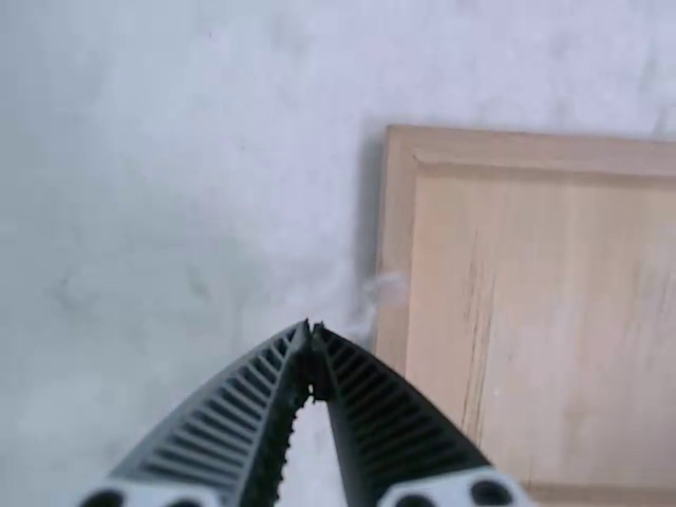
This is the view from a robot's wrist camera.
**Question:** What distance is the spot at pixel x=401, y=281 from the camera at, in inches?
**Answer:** 5.2 in

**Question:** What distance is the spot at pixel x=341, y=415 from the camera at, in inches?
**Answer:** 3.9 in

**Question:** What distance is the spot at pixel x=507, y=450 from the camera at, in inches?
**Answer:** 5.7 in

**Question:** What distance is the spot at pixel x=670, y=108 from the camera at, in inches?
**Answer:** 5.1 in

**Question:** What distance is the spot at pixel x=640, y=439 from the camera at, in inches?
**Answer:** 5.7 in

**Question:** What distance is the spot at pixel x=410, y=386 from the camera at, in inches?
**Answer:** 4.1 in

